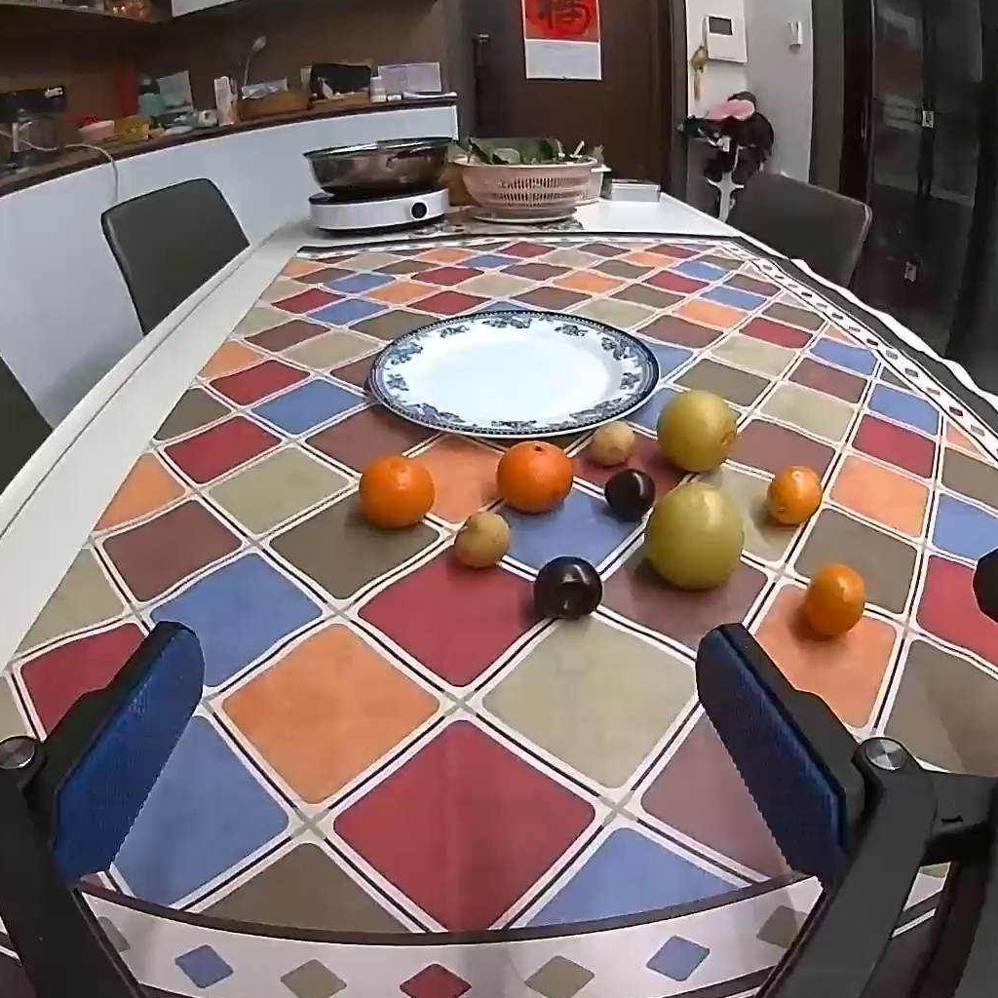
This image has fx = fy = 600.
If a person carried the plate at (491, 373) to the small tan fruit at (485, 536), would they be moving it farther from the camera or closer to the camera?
closer
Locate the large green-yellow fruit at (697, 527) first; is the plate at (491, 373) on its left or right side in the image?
left
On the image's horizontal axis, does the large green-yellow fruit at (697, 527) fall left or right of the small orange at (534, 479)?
right
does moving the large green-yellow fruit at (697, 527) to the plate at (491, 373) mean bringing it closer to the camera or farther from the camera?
farther
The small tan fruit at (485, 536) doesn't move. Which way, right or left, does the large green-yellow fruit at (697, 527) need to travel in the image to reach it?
left
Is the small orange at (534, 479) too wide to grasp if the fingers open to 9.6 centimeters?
no
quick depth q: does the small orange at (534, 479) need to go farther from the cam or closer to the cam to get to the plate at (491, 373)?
farther
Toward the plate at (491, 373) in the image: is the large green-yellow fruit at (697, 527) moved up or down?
up
